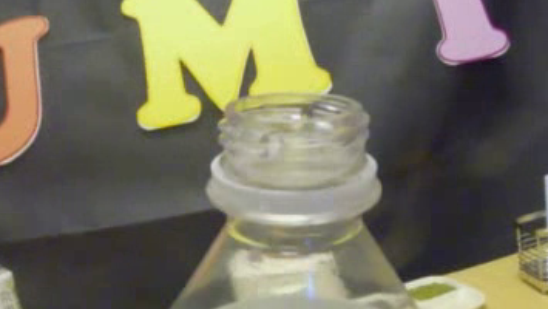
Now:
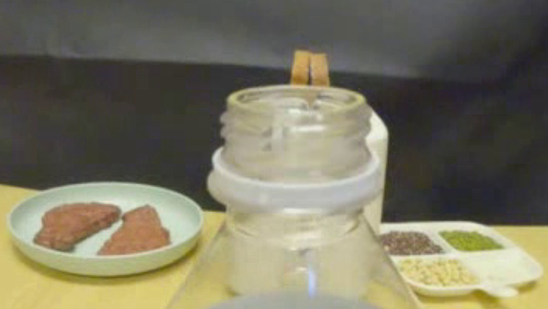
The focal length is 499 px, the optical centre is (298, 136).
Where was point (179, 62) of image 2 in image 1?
[172, 217]
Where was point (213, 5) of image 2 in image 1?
[184, 164]
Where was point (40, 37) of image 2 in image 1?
[57, 215]
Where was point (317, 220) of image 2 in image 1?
moved
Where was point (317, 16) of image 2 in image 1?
hidden
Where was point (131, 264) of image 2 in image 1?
out of view
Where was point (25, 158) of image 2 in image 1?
out of view
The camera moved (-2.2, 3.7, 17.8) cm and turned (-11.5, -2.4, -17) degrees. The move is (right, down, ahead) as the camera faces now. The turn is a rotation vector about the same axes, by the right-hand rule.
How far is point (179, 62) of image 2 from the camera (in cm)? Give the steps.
Same point in image 1: (172, 217)
Lens distortion: too large to triangulate
Estimated depth: about 65.7 cm
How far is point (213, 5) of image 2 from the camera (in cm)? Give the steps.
Same point in image 1: (184, 164)
Lens distortion: too large to triangulate
Estimated depth: about 65.1 cm
